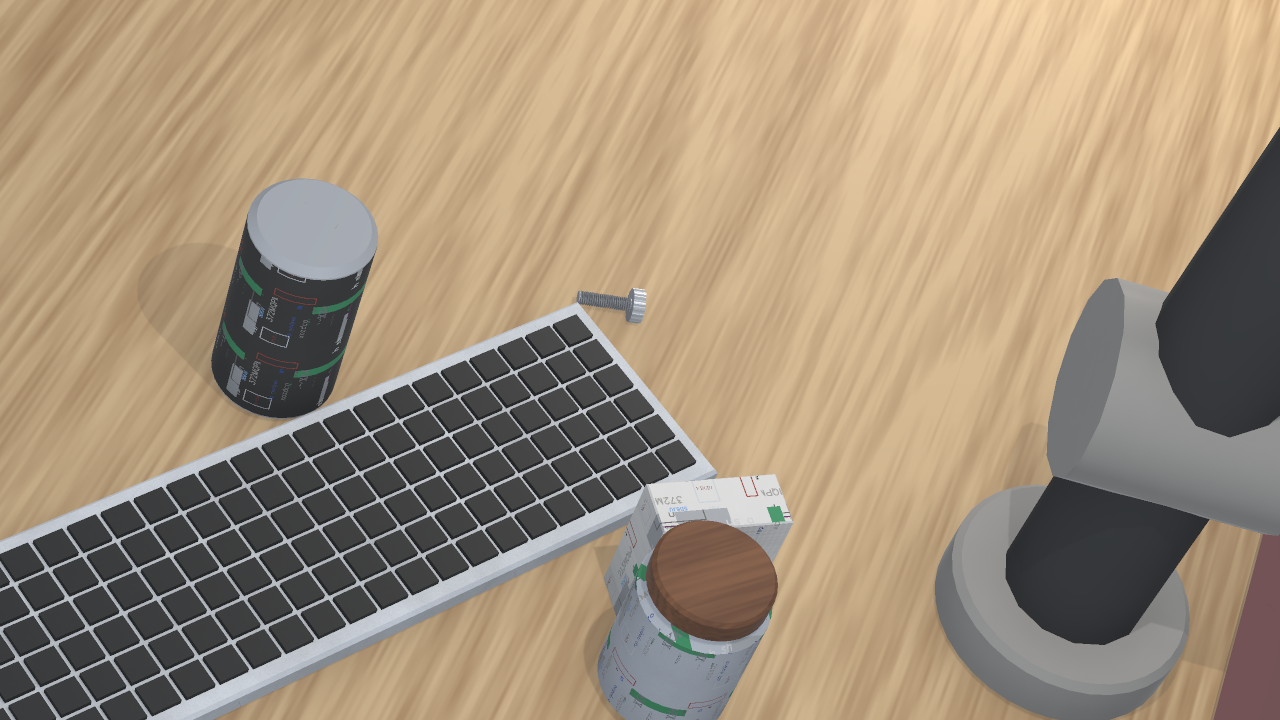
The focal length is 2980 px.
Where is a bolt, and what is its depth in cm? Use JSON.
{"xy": [619, 303], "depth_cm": 165.5}
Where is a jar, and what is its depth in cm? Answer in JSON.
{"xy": [688, 624], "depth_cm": 142.4}
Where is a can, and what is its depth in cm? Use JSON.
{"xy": [293, 297], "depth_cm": 147.7}
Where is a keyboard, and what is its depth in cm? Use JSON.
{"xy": [332, 529], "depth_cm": 150.0}
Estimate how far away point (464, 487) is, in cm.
153.9
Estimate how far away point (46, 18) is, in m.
1.691
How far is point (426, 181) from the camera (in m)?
1.691
